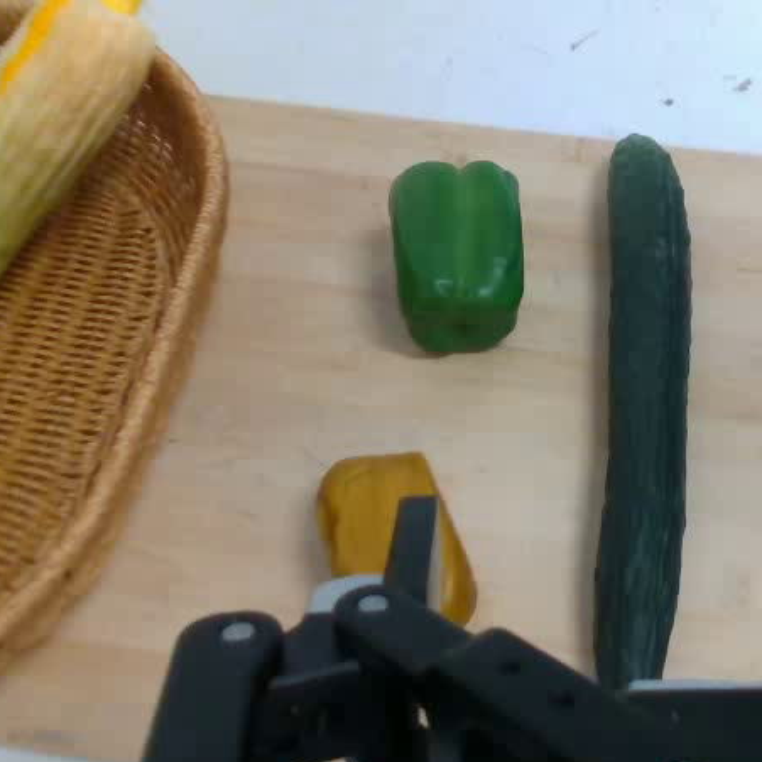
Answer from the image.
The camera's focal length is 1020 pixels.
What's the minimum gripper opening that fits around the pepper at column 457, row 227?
About 2.2 in.
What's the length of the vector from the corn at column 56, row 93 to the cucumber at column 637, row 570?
Straight line: 12.9 in.
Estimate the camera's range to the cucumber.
Maybe 16.3 in.
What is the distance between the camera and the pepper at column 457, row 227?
Close to 18.2 in.
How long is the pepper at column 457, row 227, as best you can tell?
I'd guess 3.4 in.
